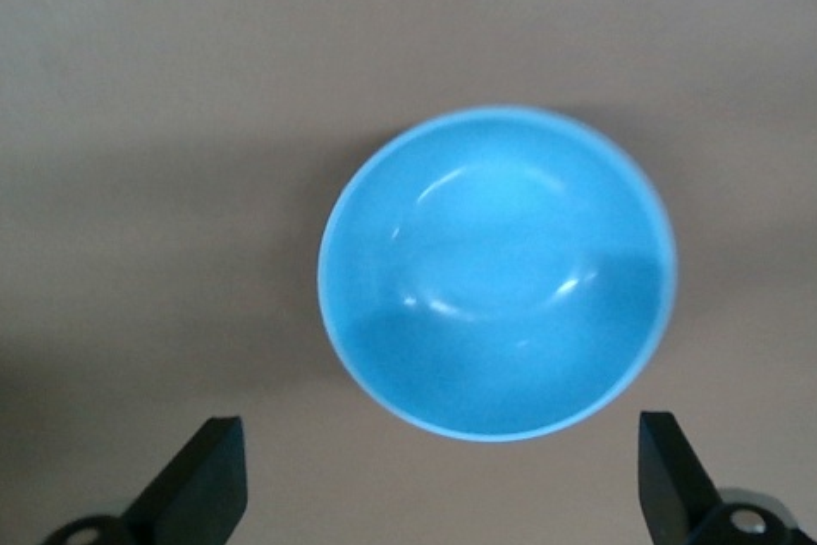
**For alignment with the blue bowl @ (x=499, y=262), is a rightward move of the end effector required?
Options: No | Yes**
Yes

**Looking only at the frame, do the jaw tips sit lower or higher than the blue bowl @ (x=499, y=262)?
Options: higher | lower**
lower

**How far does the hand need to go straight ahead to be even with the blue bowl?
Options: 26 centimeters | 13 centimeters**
13 centimeters

